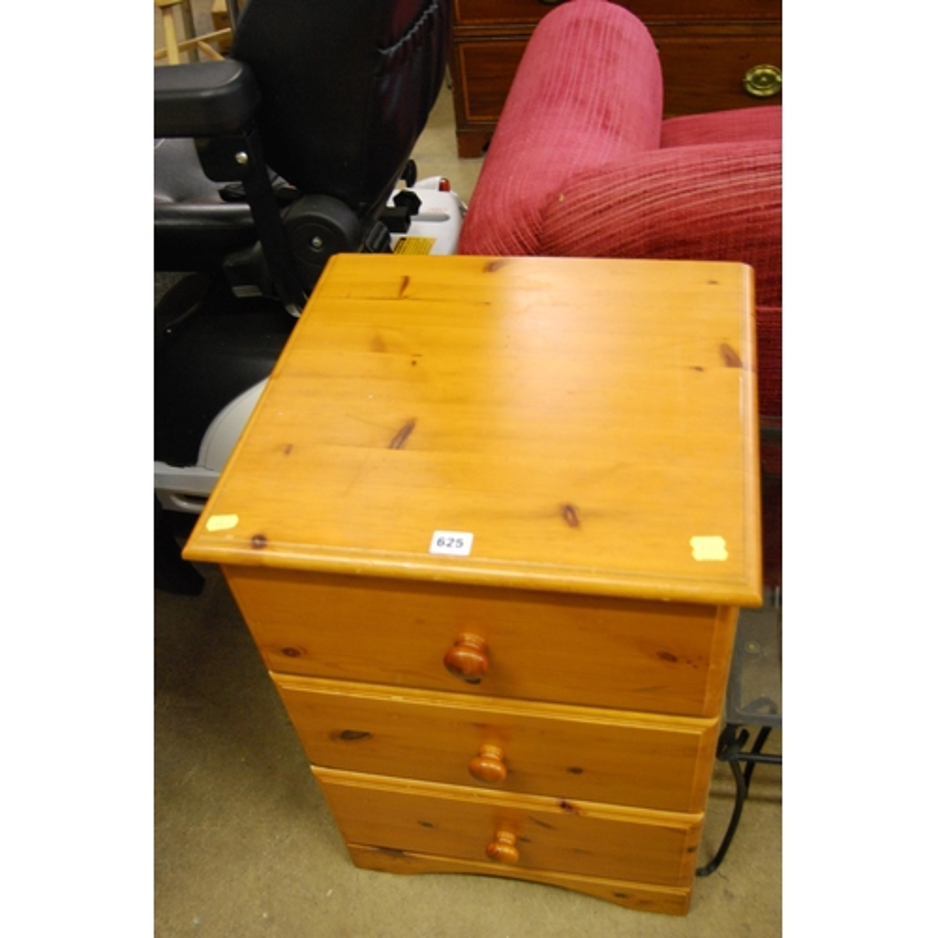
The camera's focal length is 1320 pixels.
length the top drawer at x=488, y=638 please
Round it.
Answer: 0.4 metres
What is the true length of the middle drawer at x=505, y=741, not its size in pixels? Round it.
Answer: 0.4 metres
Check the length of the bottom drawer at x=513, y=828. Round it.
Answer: 0.4 metres
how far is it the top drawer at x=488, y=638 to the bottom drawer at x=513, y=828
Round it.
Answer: 0.3 metres
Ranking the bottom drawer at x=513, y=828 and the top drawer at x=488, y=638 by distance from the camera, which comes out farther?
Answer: the bottom drawer
